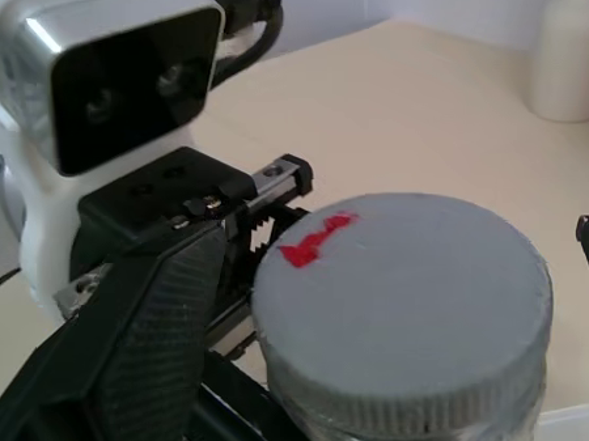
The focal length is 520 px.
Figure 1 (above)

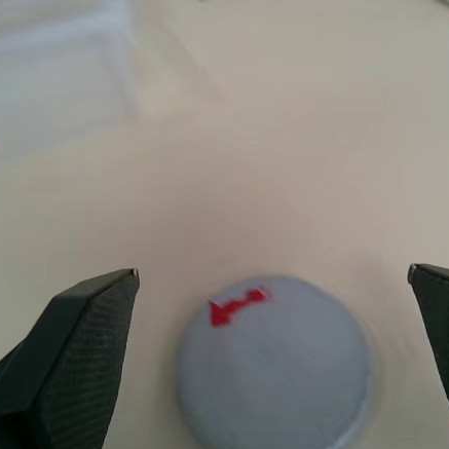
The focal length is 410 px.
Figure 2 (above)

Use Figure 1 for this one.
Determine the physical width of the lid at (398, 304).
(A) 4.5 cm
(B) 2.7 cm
A

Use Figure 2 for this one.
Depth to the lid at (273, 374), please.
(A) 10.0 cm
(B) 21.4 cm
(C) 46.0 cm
A

